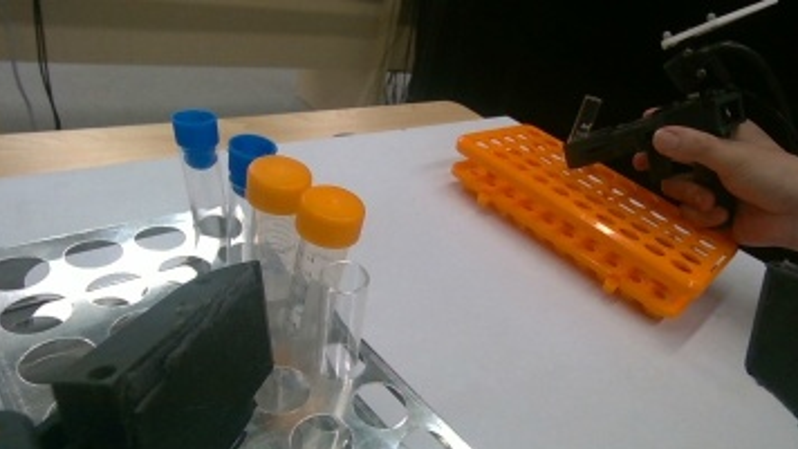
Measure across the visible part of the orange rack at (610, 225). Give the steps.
True span ≈ 23.8 cm
Edge pixels: (457, 145), (708, 286)
Apparent span = √((708 − 457)² + (286 − 145)²) = 288 px
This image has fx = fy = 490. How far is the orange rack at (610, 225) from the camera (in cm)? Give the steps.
Depth = focal length × true span ÷ apparent span = 490 × 23.8 ÷ 288 = 40.5 cm
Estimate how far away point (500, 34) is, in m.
1.364
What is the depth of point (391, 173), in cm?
45.8
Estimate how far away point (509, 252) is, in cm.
40.5
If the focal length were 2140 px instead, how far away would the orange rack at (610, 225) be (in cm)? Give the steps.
Depth = focal length × true span ÷ apparent span = 2140 × 23.8 ÷ 288 = 176.8 cm
